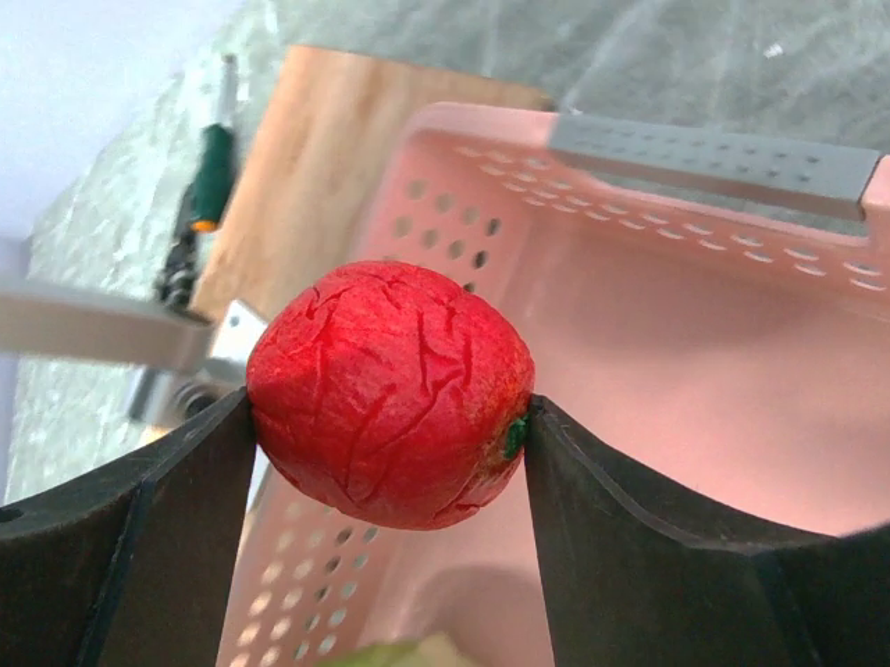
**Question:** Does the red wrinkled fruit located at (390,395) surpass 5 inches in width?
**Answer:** no

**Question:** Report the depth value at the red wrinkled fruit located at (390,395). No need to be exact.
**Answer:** 5 inches

